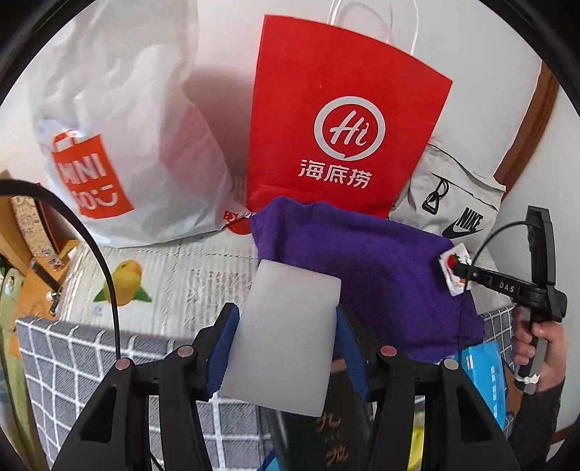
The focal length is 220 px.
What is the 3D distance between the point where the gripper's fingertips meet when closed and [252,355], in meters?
0.041

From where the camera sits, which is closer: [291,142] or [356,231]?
[291,142]

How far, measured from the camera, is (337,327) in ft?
0.359

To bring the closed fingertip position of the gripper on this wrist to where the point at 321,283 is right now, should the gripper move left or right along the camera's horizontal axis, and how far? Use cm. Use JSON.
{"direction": "right", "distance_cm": 1.9}

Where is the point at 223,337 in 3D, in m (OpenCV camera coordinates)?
(-0.027, 0.036, 0.087)

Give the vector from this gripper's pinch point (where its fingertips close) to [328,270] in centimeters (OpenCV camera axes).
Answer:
(5.5, -1.0, 15.4)

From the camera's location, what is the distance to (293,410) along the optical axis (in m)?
0.085

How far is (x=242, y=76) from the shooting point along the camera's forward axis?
25.5 centimetres

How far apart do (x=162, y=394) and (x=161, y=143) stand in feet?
0.559

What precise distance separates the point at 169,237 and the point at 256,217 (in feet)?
0.405

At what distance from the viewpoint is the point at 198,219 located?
9.85 inches

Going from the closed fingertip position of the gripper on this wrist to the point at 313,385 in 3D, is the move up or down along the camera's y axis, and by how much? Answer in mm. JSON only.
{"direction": "down", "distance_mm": 29}

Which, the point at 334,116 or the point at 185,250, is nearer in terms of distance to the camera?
the point at 334,116

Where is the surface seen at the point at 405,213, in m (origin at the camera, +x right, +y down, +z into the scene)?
(0.207, -0.067, 0.344)

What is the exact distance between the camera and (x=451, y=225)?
0.325 meters

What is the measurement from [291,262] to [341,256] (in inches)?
2.91

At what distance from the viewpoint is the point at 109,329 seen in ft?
0.575

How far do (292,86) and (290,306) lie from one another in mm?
212

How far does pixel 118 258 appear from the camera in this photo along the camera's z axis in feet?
0.778

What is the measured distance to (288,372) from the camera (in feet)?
0.308

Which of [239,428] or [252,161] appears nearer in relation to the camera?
[239,428]

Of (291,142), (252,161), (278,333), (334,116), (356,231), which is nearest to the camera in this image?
(278,333)

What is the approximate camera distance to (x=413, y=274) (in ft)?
1.011

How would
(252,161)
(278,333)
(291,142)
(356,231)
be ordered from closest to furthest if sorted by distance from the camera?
(278,333), (291,142), (252,161), (356,231)

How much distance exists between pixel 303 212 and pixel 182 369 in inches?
10.53

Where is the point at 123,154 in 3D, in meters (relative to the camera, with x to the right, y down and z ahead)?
(-0.130, -0.078, 0.130)

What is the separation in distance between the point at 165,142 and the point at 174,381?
0.170 meters
